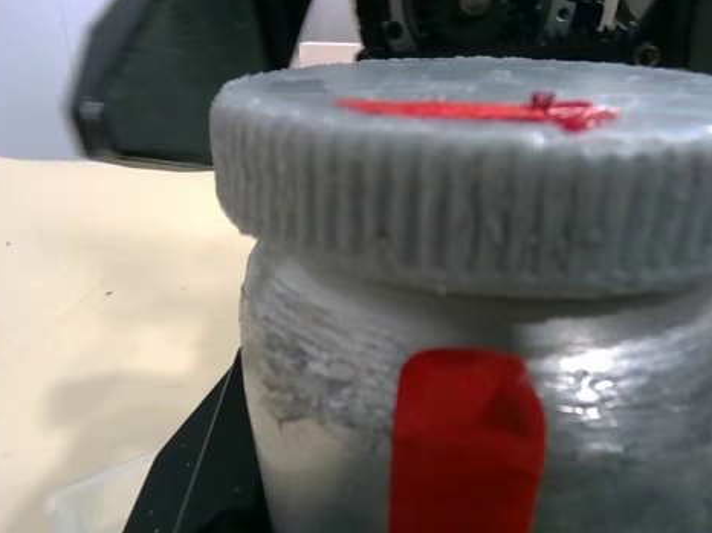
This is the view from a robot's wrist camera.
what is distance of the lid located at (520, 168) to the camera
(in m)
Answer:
0.051 metres
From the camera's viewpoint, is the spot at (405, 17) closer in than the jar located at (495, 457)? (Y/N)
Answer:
N
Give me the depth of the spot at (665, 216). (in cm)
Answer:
5.1 centimetres
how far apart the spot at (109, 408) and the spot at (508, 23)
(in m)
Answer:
0.294 metres
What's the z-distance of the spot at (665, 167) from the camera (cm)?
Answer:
5.0 centimetres
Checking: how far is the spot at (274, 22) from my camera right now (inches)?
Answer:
4.3 inches
